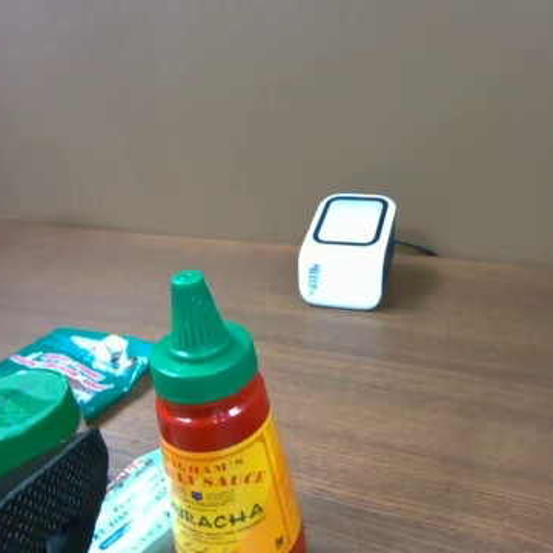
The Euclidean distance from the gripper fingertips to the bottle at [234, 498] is 124 mm.
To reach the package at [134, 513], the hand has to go left.
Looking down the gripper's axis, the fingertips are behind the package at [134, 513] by 112 mm.
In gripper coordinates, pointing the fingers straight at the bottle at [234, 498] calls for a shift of 45 mm to the left and 92 mm down.
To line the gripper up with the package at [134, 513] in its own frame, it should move 113 mm to the left and 152 mm down.
